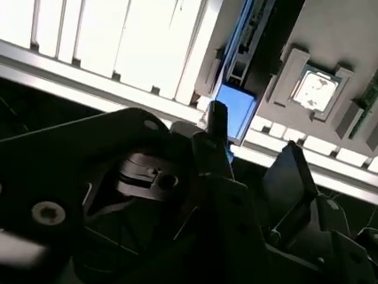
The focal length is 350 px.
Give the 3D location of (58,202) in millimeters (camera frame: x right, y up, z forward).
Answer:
(-26, -12, 72)

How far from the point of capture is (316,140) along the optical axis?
14.20 inches

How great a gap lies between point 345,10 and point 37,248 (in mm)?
317

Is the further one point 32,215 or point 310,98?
point 310,98

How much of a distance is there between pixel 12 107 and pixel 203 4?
1.171 m

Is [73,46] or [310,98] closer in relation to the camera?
[310,98]

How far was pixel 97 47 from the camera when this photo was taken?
1.136ft

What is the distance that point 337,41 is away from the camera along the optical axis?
31.1 centimetres

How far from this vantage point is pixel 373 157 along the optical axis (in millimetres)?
355

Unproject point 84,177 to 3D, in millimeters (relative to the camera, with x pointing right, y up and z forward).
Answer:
(-25, -9, 86)

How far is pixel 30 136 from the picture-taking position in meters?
0.086

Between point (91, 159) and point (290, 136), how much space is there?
0.304 metres

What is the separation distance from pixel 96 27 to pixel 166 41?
0.065 m

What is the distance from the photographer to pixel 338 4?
0.981ft

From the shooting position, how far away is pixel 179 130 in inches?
4.80

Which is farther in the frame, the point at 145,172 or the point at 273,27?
the point at 273,27

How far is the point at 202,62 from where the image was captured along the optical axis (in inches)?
13.27
